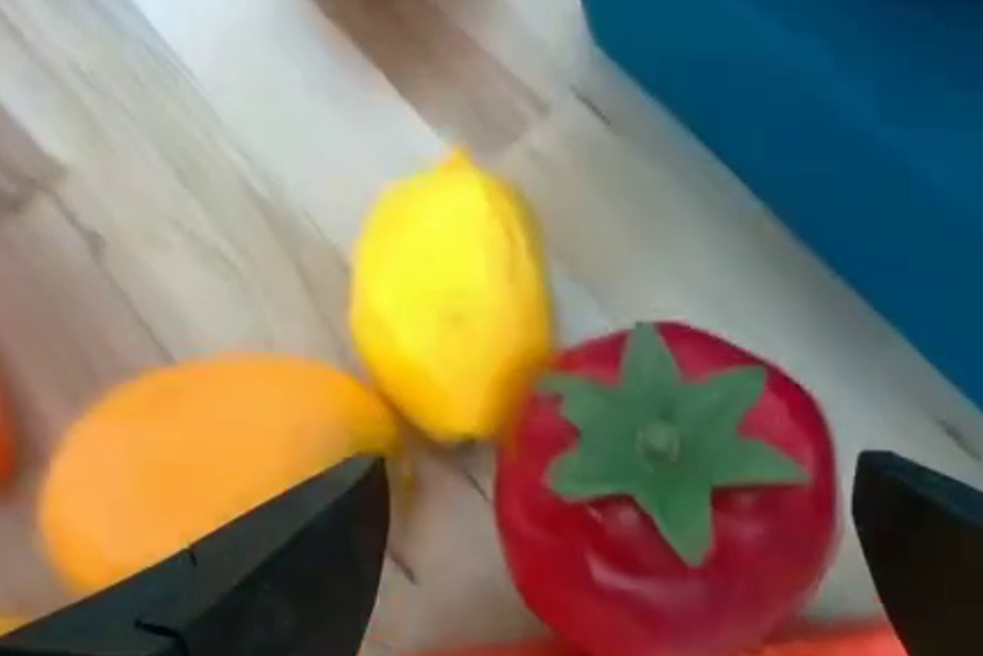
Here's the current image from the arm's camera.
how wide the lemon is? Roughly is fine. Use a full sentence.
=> Width-wise, the lemon comes in at 5 centimeters.
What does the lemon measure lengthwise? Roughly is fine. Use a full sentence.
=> Based on the photo, the length of the lemon is estimated at 7 centimeters.
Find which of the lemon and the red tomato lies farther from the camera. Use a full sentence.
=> Checking the lemon against the red tomato, the farther from the camera turns out to be the lemon.
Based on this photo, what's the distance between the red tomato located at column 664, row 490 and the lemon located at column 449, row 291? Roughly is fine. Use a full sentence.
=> A string stretched from the red tomato to the lemon would measure 6 centimeters.
